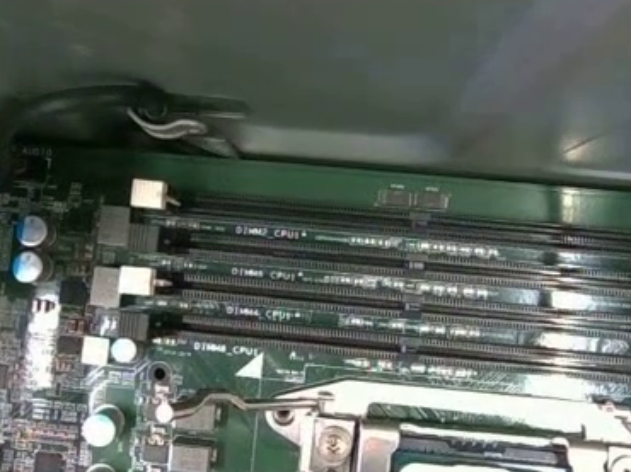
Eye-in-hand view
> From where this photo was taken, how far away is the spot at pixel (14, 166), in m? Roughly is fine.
~0.17 metres
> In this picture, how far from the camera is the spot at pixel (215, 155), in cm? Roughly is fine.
~17 centimetres
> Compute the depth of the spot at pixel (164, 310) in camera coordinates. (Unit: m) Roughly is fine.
~0.16 metres
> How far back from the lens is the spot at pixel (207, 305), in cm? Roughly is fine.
~17 centimetres
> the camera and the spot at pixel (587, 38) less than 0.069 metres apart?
no
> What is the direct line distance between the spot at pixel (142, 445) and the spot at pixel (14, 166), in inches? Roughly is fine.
~3 inches
